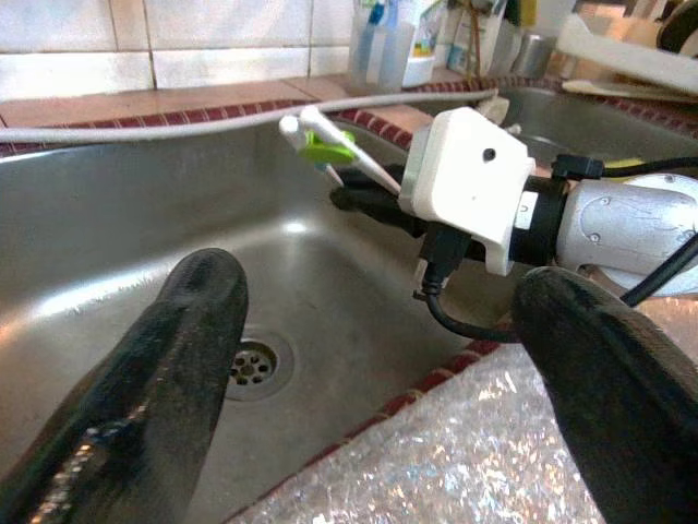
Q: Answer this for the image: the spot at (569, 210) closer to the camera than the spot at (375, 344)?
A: Yes
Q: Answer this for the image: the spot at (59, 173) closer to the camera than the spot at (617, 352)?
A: No
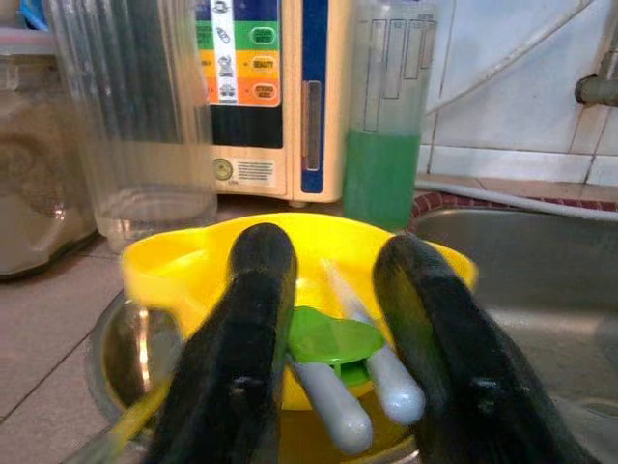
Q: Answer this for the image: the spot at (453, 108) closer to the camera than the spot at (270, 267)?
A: No
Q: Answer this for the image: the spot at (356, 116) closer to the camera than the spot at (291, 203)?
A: Yes
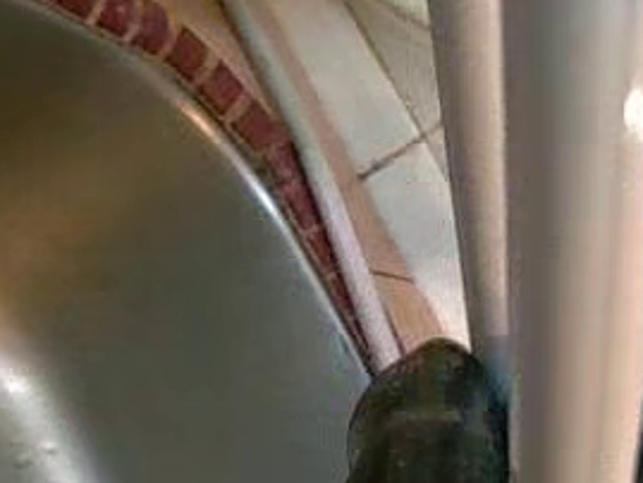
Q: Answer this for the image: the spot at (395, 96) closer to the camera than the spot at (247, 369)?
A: No
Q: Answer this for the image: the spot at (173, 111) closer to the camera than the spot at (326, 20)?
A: Yes
